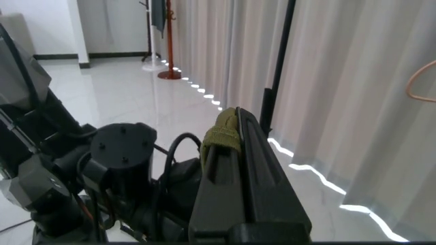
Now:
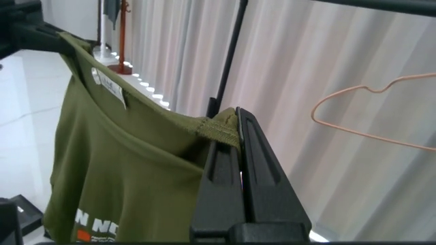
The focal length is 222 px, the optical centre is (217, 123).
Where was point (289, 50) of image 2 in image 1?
[348, 27]
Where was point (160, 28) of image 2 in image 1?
[204, 29]
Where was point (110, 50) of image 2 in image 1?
[160, 58]
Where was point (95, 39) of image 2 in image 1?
[146, 50]
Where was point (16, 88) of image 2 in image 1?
[89, 102]
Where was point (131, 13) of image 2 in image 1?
[176, 20]
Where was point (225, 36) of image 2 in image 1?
[272, 25]
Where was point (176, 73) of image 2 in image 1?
[224, 71]
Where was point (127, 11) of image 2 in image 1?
[173, 19]
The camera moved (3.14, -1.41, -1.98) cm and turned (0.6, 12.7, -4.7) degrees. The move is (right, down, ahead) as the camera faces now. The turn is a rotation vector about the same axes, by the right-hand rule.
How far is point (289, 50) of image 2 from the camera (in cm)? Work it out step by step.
Same point in image 1: (348, 27)
Lens distortion: small
Corrected for the turn = (348, 27) rotated by (-0.6, -12.7, 4.7) degrees = (294, 47)
Shift in x = 294 - 289 = 5 px, too small to triangulate
Depth: about 127.4 cm
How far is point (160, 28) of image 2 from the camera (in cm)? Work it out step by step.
Same point in image 1: (204, 29)
Lens distortion: small
Corrected for the turn = (204, 29) rotated by (-0.6, -12.7, 4.7) degrees = (161, 26)
Shift in y = 26 - 28 = -2 px, too small to triangulate
Depth: about 230.0 cm
